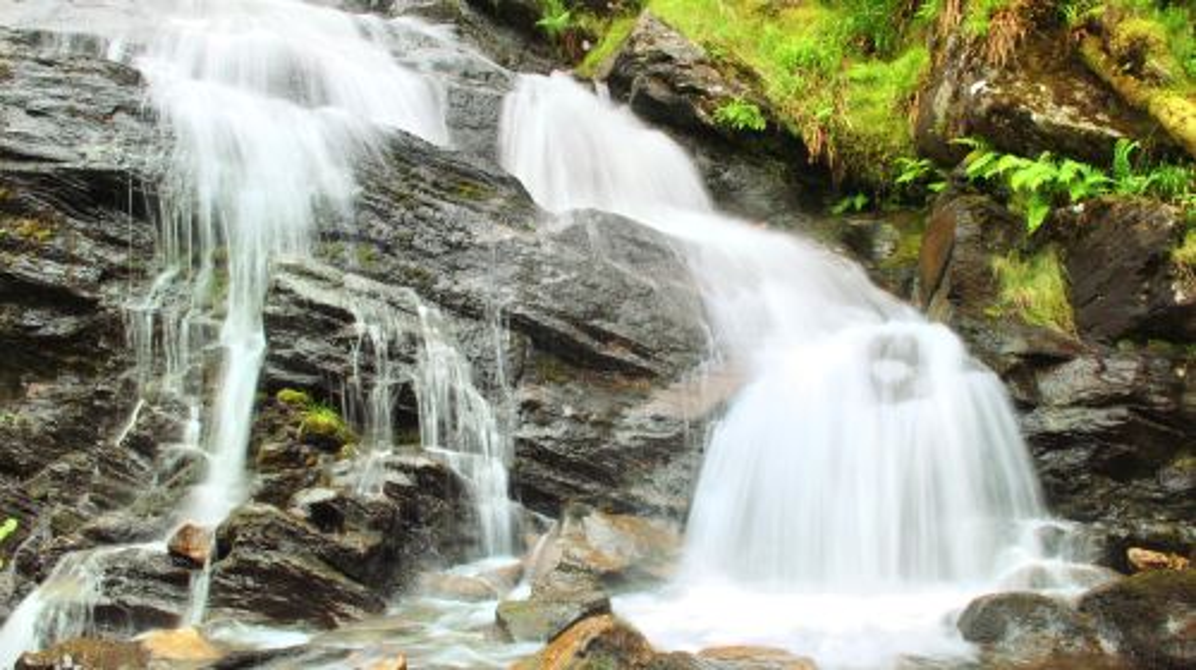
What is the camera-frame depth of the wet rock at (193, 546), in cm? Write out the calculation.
Edge pixels: (166, 546), (214, 546)
True size across the line of sight ≈ 29.0 cm
Apparent size = 214 - 166 = 48 px
Focal length ≈ 1020 px
Distance from the camera = focal length × true size / apparent size = 1020 × 29.0 / 48 = 616.2 cm
